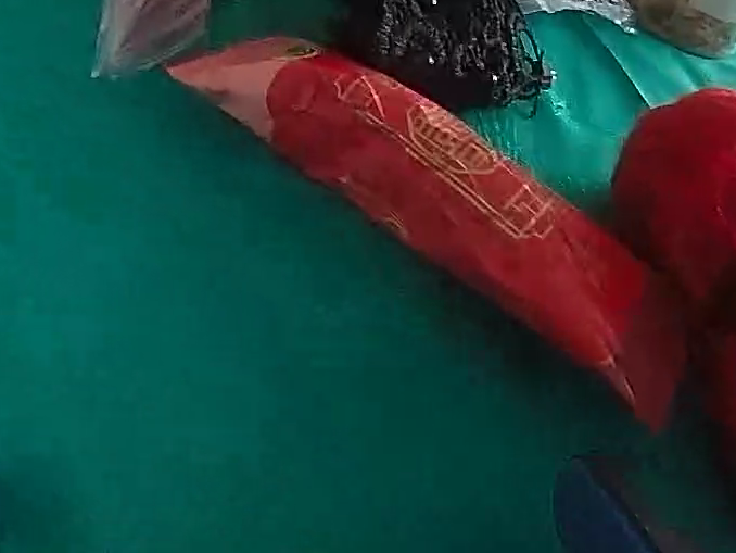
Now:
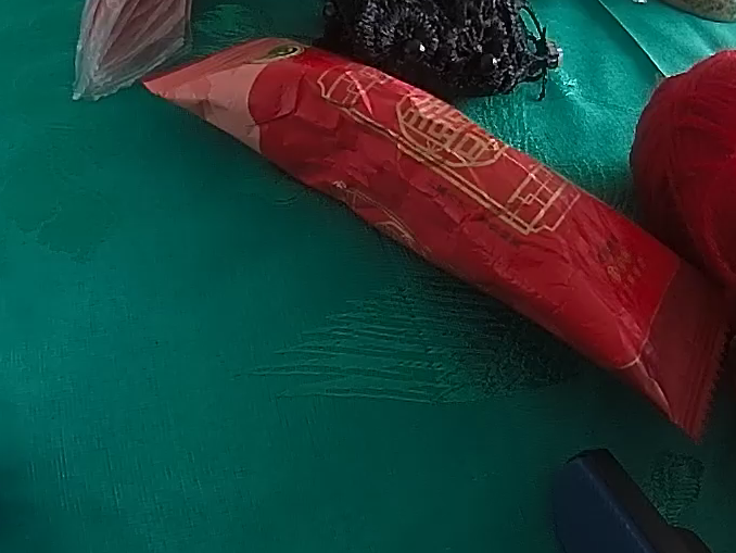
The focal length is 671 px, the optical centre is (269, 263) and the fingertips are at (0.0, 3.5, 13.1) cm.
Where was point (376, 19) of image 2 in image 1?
[391, 29]
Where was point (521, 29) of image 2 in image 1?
[520, 51]
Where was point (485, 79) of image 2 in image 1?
[485, 94]
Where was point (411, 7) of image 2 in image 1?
[424, 21]
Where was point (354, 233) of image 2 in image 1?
[357, 227]
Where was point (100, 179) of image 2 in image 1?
[115, 157]
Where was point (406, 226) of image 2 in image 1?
[406, 225]
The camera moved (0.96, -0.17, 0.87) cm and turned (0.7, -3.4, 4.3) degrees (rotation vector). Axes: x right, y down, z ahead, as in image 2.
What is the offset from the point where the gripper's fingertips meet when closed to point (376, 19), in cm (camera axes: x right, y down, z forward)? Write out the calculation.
In image 1: (391, 29)
Lens distortion: large, but it has little effect on this depth
Without the rotation = (391, 29) rotated by (-0.7, 3.4, -4.3) degrees = (414, 25)
Disparity in x = 414 − 376 = 38 px
Pixels from centre = 414 − 269 = 145 px
Depth = (focal length × move right − pixels from centre × move ahead) ÷ disparity = (671 × 0.96 − 145 × 0.87) ÷ 38 = (644.16 − 126.15) ÷ 38 = 518.01 ÷ 38 = 13.6 cm
Right of the camera ≈ 2.3 cm
Down from the camera ≈ -5.3 cm
Offset = (right, down, depth) − fingertips = (2.3, -5.3, 13.6) − (0.0, 3.5, 13.1) = (2.3, -8.8, 0.5) cm
If I closed now, would that point be between the fingertips? no
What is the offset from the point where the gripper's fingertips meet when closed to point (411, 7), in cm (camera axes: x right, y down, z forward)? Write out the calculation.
In image 1: (424, 21)
Lens distortion: large, but it has little effect on this depth
Without the rotation = (424, 21) rotated by (-0.7, 3.4, -4.3) degrees = (447, 14)
Disparity in x = 447 − 411 = 36 px
Pixels from centre = 447 − 269 = 178 px
Depth = (focal length × move right − pixels from centre × move ahead) ÷ disparity = (671 × 0.96 − 178 × 0.87) ÷ 36 = (644.16 − 154.86) ÷ 36 = 489.3 ÷ 36 = 13.6 cm
Right of the camera ≈ 3.1 cm
Down from the camera ≈ -5.6 cm
Offset = (right, down, depth) − fingertips = (3.1, -5.6, 13.6) − (0.0, 3.5, 13.1) = (3.1, -9.1, 0.5) cm
If I closed now, would that point be between the fingertips? no
